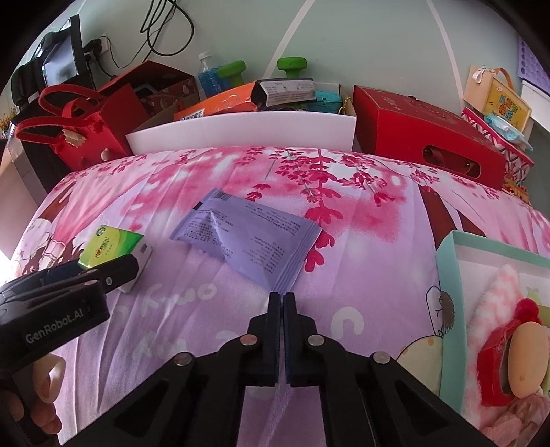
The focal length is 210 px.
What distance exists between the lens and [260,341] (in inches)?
3.02

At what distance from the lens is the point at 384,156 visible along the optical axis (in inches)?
11.31

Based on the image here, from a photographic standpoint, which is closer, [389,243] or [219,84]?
[389,243]

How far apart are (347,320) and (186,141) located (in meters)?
0.33

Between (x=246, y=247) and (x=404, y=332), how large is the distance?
4.65 inches

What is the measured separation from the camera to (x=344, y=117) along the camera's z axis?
231 millimetres

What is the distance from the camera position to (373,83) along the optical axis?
390 millimetres

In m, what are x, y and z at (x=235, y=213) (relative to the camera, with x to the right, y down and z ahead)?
(-0.032, -0.022, 0.155)

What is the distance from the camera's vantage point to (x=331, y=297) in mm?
127

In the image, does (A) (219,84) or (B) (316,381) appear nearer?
(B) (316,381)

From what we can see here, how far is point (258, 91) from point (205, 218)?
202 millimetres

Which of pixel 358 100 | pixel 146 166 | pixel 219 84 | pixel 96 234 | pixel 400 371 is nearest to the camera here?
pixel 400 371

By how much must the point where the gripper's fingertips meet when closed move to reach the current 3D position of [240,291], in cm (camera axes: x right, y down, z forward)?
(-2.6, -0.5, 0.4)

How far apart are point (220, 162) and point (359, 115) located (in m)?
0.33

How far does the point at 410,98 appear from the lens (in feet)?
1.16

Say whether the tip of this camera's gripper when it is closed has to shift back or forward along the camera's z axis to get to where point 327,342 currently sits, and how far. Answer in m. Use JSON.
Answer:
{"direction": "back", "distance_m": 0.056}

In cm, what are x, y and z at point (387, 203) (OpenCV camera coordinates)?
(10.1, -3.6, 17.5)

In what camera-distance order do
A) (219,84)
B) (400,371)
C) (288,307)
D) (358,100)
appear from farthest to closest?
1. (219,84)
2. (358,100)
3. (288,307)
4. (400,371)

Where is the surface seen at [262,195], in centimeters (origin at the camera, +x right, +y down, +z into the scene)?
(-1.5, -4.3, 18.9)

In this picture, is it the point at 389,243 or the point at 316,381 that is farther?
the point at 389,243

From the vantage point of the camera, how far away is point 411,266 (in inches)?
5.32

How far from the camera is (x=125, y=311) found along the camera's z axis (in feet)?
0.40

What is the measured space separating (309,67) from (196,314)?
57.6cm

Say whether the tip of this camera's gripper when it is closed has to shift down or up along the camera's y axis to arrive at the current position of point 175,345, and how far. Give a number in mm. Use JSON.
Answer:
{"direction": "down", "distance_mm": 27}

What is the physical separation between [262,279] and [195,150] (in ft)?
0.76

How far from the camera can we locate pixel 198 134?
278mm

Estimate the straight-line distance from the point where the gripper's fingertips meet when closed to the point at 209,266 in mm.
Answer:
57
